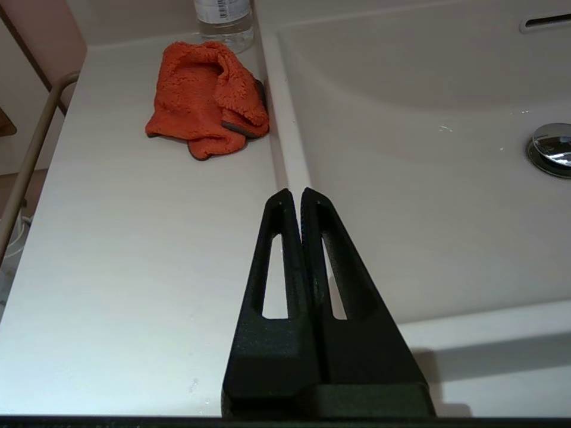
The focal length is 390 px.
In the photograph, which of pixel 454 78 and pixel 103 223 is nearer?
pixel 103 223

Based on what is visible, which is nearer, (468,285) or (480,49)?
(468,285)

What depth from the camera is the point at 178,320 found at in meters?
0.260

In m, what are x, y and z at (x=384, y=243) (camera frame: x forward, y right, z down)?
(0.335, 0.084, 0.025)

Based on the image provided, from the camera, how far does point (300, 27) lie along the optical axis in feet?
1.307

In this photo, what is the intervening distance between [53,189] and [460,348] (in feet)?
1.140

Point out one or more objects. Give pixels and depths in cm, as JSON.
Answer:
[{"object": "rail", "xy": [4, 237], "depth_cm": 33.5}, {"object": "orange-red towel", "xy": [208, 98], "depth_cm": 35.5}]

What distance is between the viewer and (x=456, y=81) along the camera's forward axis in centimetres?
43.8

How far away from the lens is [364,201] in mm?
361

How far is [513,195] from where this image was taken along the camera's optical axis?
14.82 inches

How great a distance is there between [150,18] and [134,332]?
0.410m

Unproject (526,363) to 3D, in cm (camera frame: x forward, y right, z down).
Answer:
(21.8, 13.3, 8.3)

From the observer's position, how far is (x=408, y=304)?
0.988 feet

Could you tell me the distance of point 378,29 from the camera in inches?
16.01

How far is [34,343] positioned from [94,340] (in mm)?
44

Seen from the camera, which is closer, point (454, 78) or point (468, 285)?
point (468, 285)

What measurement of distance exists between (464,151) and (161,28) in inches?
15.76

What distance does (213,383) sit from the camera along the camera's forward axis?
0.232 m
